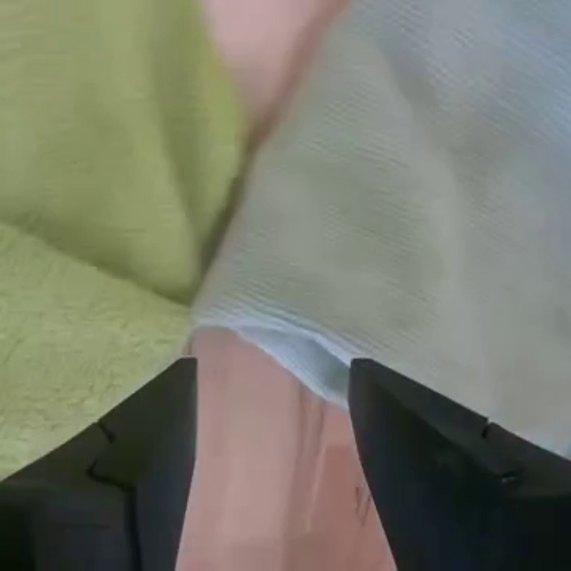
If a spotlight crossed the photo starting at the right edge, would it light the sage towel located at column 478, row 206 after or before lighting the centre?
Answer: Before.
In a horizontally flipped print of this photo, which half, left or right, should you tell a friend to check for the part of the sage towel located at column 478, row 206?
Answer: Left.
